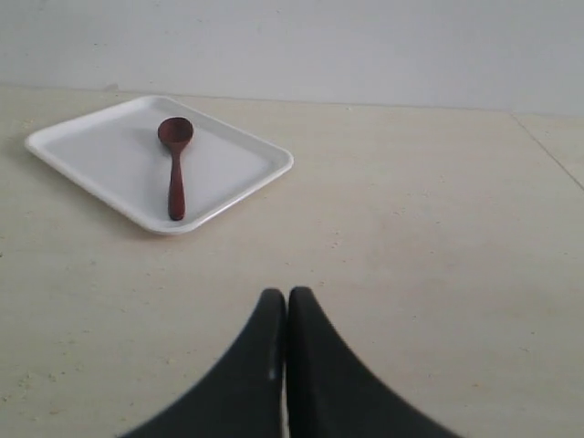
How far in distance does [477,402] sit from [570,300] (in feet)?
0.476

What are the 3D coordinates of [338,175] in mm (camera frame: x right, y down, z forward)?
(56, -27, 508)

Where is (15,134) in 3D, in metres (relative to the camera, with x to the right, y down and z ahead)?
(-0.321, -0.077, 0.532)

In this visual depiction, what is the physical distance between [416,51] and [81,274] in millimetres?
514

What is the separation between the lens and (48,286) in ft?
1.141

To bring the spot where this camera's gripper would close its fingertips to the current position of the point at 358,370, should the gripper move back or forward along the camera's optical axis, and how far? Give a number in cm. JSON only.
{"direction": "back", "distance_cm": 4.2}

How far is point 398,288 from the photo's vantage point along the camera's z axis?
0.370 metres

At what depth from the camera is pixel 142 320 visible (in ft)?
1.072

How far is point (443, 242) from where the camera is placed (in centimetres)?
42.4

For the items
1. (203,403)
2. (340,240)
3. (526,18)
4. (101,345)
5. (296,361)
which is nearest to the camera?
(203,403)

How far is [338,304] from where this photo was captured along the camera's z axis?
1.154 ft

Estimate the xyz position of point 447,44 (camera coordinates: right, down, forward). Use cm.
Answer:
(21.9, -21.6, 62.8)

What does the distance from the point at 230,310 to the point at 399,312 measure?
130 millimetres

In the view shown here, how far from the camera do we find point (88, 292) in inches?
13.60

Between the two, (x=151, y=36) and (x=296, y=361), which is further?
(x=151, y=36)

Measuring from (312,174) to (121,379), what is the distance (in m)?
0.291

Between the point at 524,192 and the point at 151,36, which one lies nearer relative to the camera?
the point at 524,192

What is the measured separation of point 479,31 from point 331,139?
0.257m

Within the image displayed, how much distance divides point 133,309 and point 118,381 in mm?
59

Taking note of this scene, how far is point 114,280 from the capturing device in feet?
1.170

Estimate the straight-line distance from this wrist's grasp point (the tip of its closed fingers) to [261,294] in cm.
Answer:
23.4

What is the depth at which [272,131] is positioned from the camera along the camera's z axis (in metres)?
0.585

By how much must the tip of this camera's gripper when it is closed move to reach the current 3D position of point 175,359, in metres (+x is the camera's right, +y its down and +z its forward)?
(-0.076, 0.075, 0.183)

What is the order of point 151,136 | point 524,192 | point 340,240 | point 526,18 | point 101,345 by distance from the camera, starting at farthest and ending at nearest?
1. point 526,18
2. point 151,136
3. point 524,192
4. point 340,240
5. point 101,345

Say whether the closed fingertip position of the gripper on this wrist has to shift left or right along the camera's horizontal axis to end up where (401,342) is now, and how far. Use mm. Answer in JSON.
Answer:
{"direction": "right", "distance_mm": 82}

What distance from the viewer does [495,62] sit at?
2.122 feet

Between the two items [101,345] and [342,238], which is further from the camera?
[342,238]
